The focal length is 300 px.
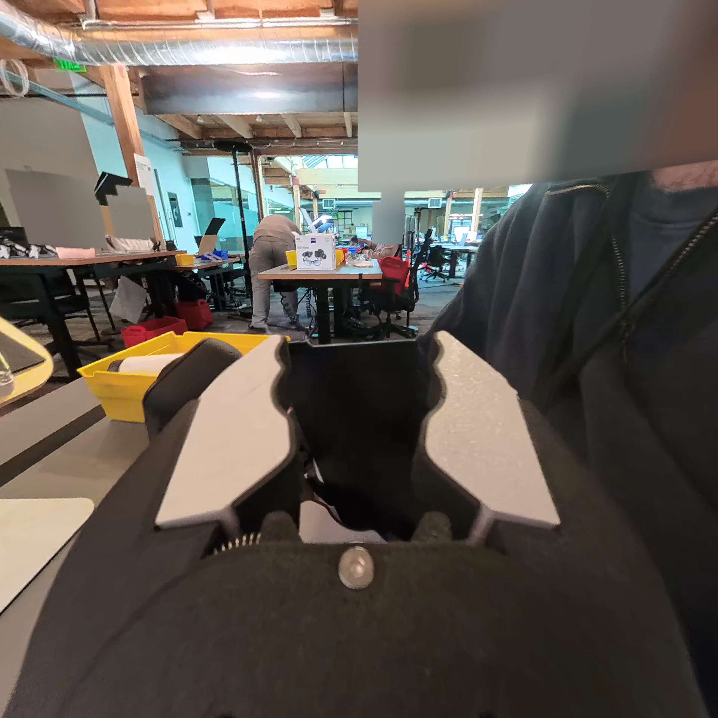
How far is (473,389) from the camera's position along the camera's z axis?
0.303 feet

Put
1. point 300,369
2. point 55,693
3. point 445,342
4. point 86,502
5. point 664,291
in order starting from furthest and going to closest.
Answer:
point 86,502 > point 664,291 > point 300,369 > point 445,342 > point 55,693

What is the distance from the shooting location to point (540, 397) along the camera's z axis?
0.250 m

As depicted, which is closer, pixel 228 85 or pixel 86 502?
pixel 86 502

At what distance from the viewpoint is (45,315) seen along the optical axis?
2006 millimetres

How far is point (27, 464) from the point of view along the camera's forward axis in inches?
16.94

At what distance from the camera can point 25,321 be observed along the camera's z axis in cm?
218.2

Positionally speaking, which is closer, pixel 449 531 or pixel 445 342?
pixel 449 531

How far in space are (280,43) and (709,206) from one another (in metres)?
4.179

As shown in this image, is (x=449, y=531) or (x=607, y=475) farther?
(x=607, y=475)

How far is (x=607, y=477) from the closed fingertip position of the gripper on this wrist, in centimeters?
18.5

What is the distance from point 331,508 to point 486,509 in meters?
0.146

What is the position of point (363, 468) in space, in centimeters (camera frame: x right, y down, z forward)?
(0.3, 5.9, 16.2)

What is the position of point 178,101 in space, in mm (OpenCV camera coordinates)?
(-2202, -3149, 3684)

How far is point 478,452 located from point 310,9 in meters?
4.874

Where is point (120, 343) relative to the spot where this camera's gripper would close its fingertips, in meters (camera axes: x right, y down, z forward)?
(-2.368, -0.143, 2.844)

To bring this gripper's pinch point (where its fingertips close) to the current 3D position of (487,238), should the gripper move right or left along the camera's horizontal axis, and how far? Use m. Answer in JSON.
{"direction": "right", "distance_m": 0.162}

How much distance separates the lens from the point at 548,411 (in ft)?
0.801

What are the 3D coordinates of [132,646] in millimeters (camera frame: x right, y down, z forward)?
(-31, 39, 41)

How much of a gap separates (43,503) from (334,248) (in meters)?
1.842

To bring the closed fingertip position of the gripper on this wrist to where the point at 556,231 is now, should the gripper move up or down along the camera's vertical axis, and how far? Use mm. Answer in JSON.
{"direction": "up", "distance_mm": 105}

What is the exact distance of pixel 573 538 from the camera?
5.6cm

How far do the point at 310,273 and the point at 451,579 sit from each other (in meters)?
1.860

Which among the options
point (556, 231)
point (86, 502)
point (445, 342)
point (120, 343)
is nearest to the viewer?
point (445, 342)

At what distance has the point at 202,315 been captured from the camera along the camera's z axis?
11.009 feet

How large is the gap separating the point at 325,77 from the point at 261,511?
15.674 feet

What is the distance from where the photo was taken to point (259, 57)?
9.937 feet
